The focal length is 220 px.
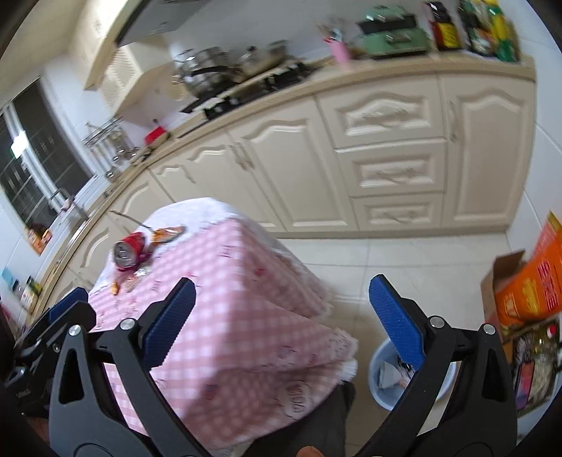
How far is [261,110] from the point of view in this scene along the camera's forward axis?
0.723 meters

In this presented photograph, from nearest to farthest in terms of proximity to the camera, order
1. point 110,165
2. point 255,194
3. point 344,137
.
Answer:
1. point 344,137
2. point 255,194
3. point 110,165

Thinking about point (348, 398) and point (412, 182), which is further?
point (412, 182)

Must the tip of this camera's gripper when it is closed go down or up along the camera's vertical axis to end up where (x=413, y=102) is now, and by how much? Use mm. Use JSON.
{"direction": "up", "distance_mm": 381}

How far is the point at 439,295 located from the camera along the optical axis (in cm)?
68.5

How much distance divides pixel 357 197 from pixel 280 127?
418 mm

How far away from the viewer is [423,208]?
76.6 cm

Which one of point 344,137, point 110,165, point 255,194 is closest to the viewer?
point 344,137

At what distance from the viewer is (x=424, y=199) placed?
735 mm

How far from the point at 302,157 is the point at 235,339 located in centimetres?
72.4

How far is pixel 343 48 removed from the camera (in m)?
0.743

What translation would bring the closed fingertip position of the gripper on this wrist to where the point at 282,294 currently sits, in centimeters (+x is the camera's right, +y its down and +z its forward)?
(-0.2, 9.8, 23.3)

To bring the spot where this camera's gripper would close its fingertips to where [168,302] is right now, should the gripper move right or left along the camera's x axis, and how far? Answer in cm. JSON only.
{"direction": "left", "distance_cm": 5.4}

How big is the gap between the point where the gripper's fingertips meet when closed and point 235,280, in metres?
0.138

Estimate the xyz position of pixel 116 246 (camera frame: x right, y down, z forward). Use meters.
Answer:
(-0.330, 0.060, 0.334)

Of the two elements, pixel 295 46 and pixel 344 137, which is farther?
pixel 295 46

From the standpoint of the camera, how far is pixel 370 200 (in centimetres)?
85.2

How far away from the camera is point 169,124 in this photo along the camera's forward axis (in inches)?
65.32

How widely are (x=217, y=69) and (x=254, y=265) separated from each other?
31.58 inches

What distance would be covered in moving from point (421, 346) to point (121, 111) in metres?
2.309

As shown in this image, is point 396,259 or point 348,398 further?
point 396,259

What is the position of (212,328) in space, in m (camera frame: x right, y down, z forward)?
(-0.077, 0.123, 0.206)

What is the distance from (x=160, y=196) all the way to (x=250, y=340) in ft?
4.675

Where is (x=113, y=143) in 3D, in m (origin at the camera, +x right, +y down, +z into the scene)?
(-1.523, -0.659, 1.427)

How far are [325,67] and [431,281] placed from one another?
1.052m

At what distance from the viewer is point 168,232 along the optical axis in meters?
0.390

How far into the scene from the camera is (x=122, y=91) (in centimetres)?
112.2
